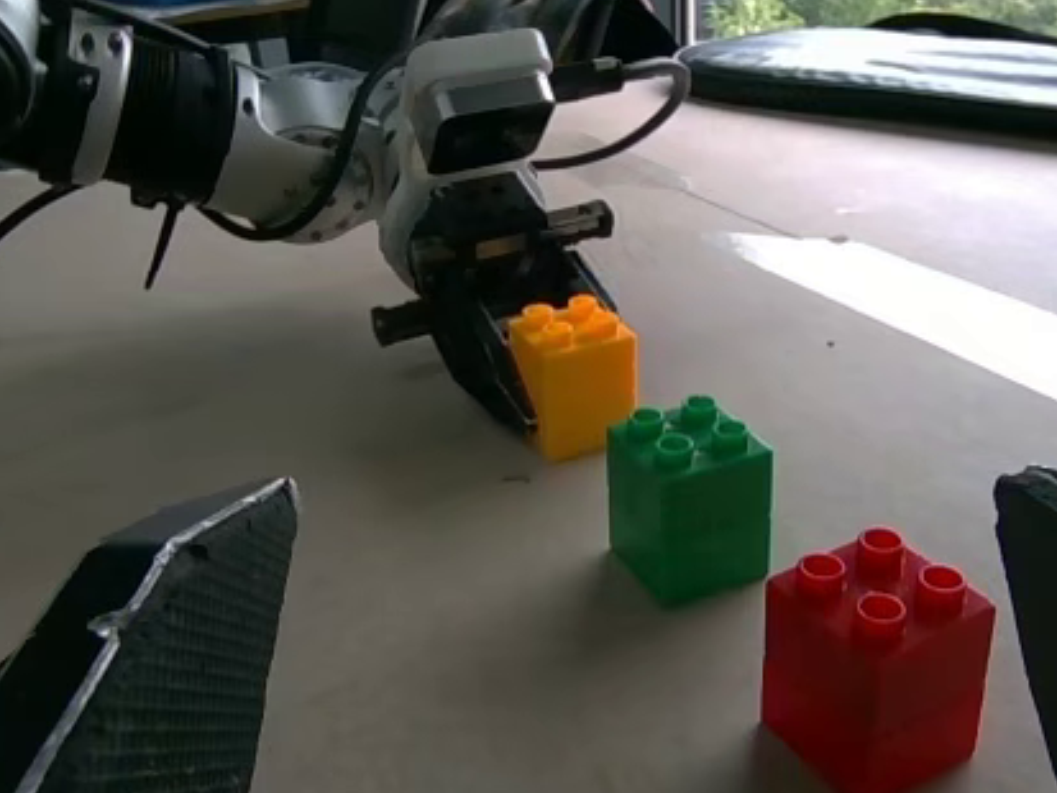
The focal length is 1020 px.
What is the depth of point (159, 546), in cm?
7.7
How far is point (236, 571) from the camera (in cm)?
8.6
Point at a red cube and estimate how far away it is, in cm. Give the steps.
Location: (879, 663)
Edge pixels: (762, 665), (987, 675)
Span in pixels = √((987 − 762)² + (675 − 665)²) = 225 px
Physical span ≈ 4.2 cm
Distance = focal length × physical span / span in pixels = 1020 × 4.2 / 225 = 19.0 cm
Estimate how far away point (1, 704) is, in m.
0.063
